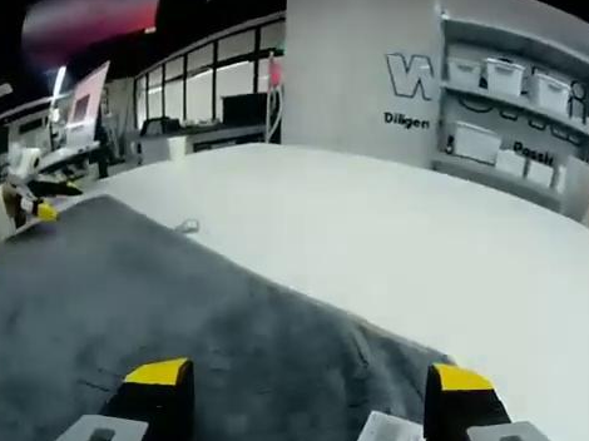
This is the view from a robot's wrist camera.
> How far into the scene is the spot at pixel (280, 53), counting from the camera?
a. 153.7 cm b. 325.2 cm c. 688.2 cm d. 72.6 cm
b
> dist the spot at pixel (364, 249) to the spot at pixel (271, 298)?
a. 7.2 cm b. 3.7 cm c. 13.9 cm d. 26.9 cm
c
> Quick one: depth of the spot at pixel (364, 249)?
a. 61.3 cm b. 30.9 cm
b
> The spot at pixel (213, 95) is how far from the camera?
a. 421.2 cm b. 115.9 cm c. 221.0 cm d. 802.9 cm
a
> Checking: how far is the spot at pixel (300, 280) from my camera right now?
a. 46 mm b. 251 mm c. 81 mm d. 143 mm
b
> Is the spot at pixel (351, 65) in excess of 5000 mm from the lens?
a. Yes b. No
b
